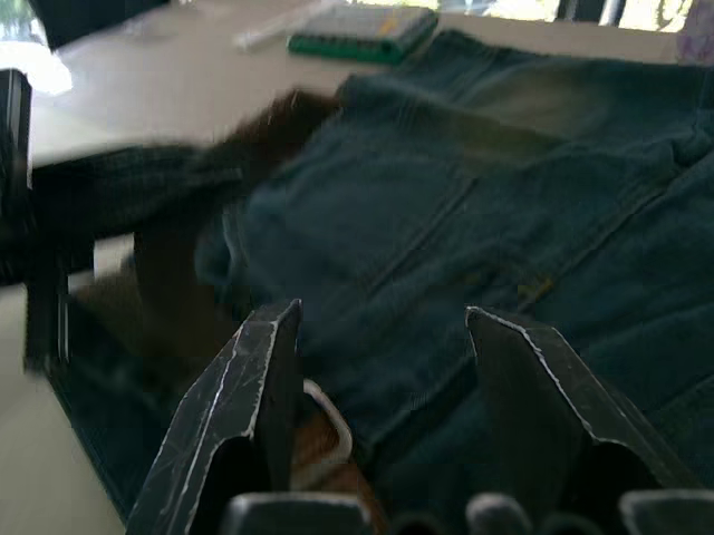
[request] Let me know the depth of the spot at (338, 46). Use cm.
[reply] approximately 48.2 centimetres
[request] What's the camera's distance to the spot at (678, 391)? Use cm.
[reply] approximately 18.3 centimetres
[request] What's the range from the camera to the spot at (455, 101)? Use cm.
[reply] approximately 36.8 centimetres
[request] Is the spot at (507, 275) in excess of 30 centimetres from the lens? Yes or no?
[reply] no
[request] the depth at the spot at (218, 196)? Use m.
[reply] approximately 0.176 metres
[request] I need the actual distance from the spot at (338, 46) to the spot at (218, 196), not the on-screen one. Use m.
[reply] approximately 0.377 metres
